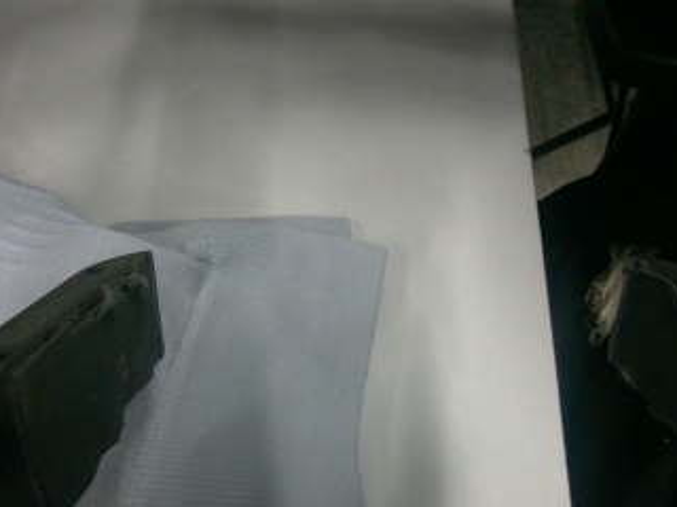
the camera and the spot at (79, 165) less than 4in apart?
no
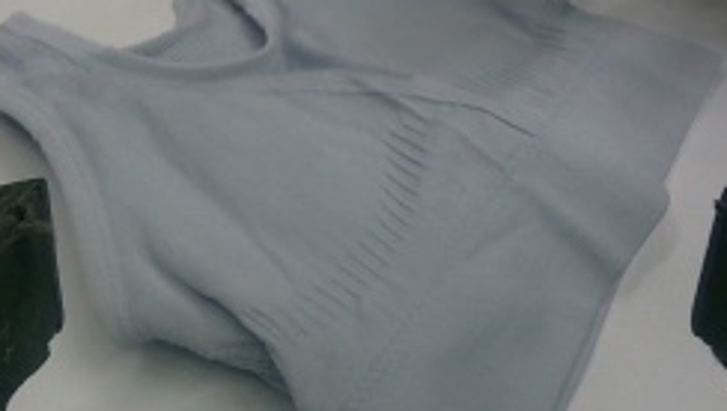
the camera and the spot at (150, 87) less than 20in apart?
yes
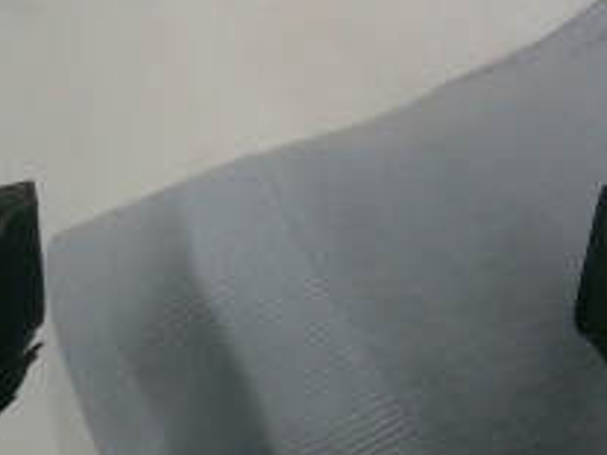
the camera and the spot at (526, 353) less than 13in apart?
yes
